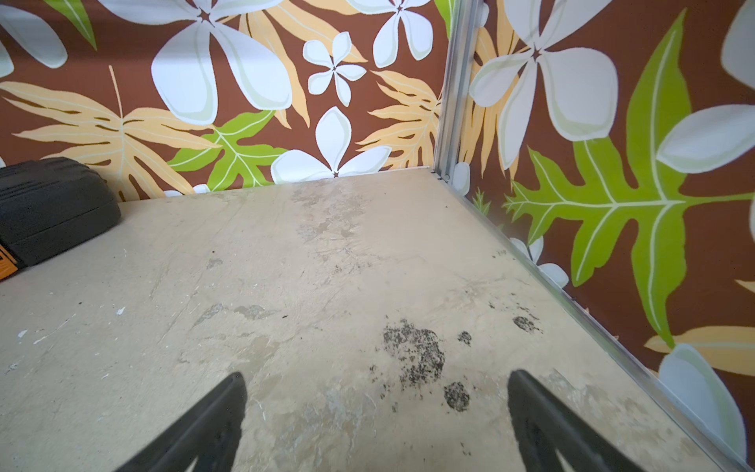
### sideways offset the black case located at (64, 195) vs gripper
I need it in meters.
Maybe 0.355 m left.

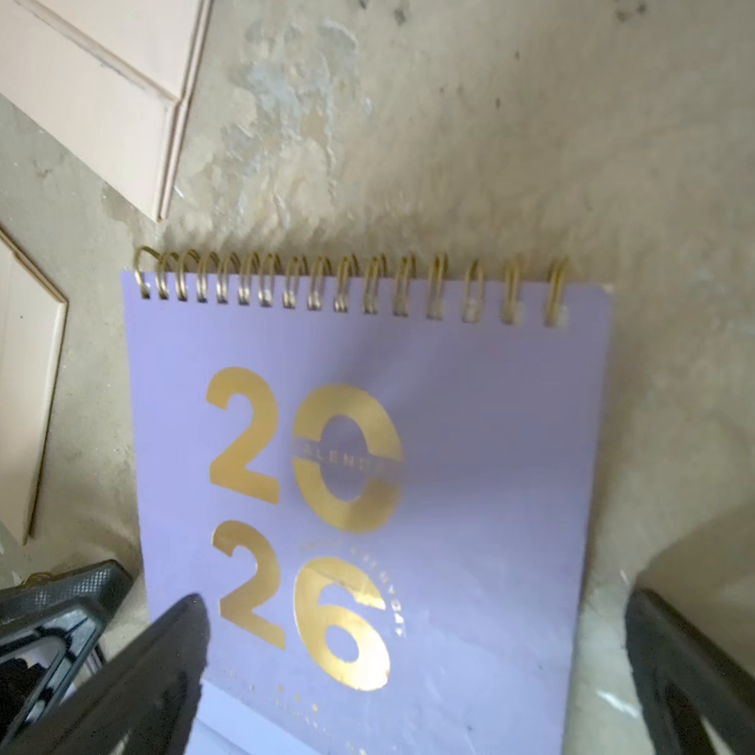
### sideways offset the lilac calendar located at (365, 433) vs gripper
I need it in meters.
Maybe 0.014 m left.

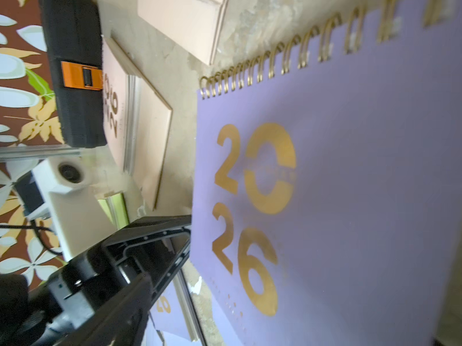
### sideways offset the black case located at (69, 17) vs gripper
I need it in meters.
Maybe 0.281 m left.

